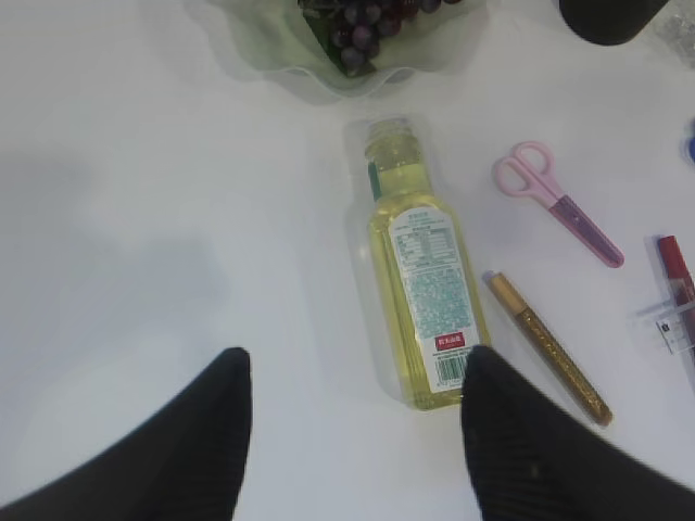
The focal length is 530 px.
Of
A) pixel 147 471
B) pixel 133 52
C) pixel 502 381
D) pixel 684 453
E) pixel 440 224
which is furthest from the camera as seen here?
pixel 133 52

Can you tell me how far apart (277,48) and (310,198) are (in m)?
0.13

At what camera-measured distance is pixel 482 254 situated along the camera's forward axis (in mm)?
416

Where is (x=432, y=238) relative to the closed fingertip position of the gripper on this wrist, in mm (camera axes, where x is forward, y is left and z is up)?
(229, -53, 34)

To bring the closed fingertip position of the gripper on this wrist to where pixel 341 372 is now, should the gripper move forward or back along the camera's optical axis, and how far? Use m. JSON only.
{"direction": "forward", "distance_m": 0.263}

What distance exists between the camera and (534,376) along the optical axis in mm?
395

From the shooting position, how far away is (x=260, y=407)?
1.226 feet

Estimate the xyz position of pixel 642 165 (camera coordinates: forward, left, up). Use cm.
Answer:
(44.7, -24.4, 6.4)

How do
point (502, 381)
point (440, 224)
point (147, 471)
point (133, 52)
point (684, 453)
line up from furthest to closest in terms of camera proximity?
point (133, 52) → point (684, 453) → point (440, 224) → point (502, 381) → point (147, 471)

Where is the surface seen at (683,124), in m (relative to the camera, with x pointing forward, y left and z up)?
(0.460, -0.286, 0.101)

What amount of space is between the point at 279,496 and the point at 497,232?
9.82 inches

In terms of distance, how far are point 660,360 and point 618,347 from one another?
3.3 cm

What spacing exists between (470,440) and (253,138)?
0.35m

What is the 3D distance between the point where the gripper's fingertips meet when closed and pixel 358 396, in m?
0.27

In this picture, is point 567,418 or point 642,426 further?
point 642,426

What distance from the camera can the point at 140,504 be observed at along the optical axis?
6.4 cm

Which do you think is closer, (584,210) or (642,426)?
(642,426)

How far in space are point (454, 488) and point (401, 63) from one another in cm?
32.7

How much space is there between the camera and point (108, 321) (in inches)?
14.99

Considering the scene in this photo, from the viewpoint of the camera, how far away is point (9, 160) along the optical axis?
40.5 centimetres

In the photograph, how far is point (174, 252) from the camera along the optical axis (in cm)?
39.7

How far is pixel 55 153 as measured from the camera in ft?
1.34

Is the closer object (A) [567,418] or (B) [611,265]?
(A) [567,418]

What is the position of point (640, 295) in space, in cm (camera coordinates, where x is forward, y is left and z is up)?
(41.7, -22.6, -4.1)

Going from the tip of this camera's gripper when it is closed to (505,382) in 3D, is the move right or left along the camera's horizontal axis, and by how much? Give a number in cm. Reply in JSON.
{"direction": "right", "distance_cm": 2.7}

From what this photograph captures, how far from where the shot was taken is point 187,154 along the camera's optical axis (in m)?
0.42

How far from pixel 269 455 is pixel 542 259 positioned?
249mm
